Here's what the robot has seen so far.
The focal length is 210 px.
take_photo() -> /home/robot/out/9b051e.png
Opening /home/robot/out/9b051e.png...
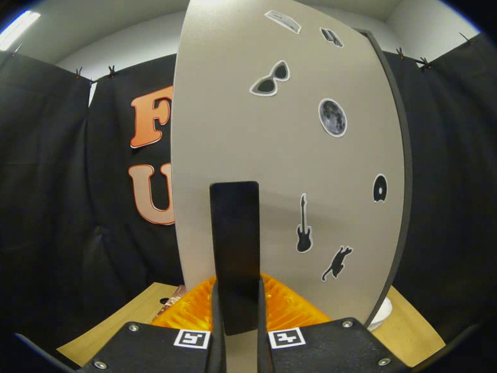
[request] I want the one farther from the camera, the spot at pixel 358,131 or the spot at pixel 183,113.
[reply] the spot at pixel 358,131
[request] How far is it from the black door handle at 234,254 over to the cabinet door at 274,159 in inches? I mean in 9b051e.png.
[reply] 3 in
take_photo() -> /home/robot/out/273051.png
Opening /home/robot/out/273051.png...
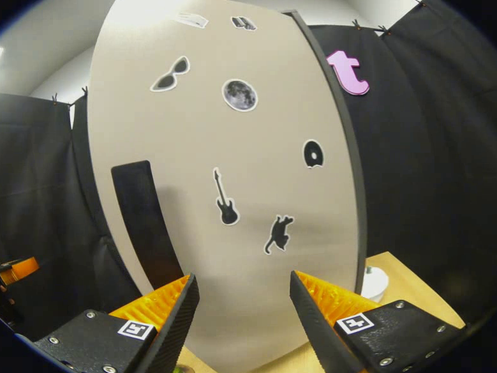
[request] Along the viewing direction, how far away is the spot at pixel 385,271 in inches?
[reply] 25 in
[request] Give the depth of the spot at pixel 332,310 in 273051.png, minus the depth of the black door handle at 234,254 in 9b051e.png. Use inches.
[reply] -2 in
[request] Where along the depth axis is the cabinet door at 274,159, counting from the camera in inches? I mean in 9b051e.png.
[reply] 6 in
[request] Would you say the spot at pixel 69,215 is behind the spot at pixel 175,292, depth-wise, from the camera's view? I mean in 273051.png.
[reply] yes
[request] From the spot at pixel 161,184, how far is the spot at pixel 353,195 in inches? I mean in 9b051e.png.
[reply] 28 in
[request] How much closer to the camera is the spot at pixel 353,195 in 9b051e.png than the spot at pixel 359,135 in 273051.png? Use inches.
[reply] 25 in
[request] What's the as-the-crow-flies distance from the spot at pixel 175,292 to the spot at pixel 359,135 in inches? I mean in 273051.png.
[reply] 38 in
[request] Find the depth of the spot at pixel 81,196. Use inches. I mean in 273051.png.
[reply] 25 in
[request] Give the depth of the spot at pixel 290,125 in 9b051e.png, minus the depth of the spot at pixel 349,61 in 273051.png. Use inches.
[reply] -23 in
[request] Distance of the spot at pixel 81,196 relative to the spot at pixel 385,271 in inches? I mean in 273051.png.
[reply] 52 in
